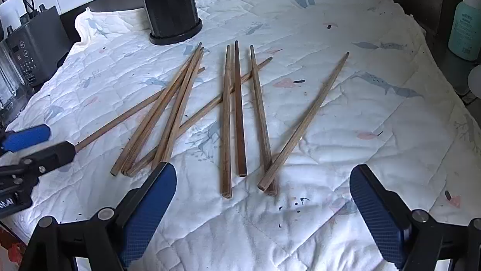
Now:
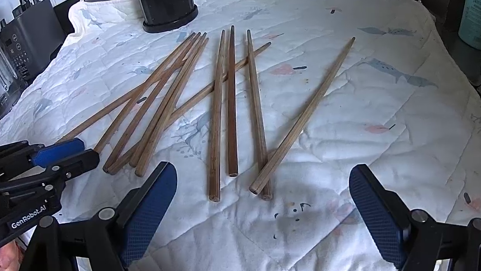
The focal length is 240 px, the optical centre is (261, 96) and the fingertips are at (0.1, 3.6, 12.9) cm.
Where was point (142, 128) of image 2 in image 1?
[157, 135]
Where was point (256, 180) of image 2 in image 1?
[263, 179]
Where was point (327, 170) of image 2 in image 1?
[323, 171]
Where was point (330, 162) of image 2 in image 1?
[325, 164]
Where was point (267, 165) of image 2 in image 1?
[272, 167]
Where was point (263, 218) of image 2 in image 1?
[269, 211]
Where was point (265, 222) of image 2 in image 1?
[272, 214]
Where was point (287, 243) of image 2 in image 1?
[291, 231]
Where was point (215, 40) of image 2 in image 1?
[221, 53]
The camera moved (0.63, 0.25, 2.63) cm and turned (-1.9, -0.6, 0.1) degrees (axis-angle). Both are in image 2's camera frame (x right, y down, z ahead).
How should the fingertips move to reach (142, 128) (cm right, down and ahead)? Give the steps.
Same point in image 1: (157, 135)
Lens distortion: too large to triangulate
Depth ~ 19.3 cm
Right of the camera ~ -10.6 cm
Down from the camera ~ 2.8 cm
From the fingertips = (right, down, depth) - fingertips = (-10.6, 2.8, 19.3) - (0.1, 3.6, 12.9) = (-10.7, -0.8, 6.4) cm
If I closed now, would that point be between the fingertips? no
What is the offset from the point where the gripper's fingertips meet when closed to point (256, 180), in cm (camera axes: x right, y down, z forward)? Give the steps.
Same point in image 1: (263, 179)
Lens distortion: small
Corrected for the turn = (263, 179) rotated by (1.9, 0.6, -0.1) degrees = (266, 170)
Shift in x = 266 - 256 = 10 px
Pixels from centre = 266 - 261 = 5 px
Depth = (focal length * move right - pixels from centre * move ahead) / shift = (240 * 0.63 - 5 * 2.63) / 10 = (151.2 - 13.15) / 10 = 138.05 / 10 = 13.8 cm
Right of the camera ~ -0.3 cm
Down from the camera ~ 5.1 cm
From the fingertips = (right, down, depth) - fingertips = (-0.3, 5.1, 13.8) - (0.1, 3.6, 12.9) = (-0.4, 1.5, 0.9) cm
If I closed now, would that point be between the fingertips? maybe
